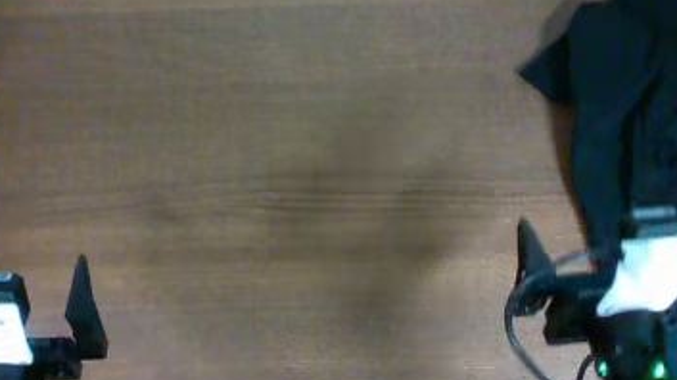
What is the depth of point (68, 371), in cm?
72.7
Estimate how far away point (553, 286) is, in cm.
67.1
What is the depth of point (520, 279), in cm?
72.3
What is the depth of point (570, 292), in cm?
65.9
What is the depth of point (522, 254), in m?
0.729
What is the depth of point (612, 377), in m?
0.647
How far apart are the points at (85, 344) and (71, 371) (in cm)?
2.4
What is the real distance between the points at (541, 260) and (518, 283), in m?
0.045
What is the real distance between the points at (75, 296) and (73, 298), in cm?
0.2
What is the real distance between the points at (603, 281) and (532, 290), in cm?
5.3
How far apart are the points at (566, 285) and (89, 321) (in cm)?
37.7
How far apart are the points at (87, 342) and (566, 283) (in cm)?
38.8
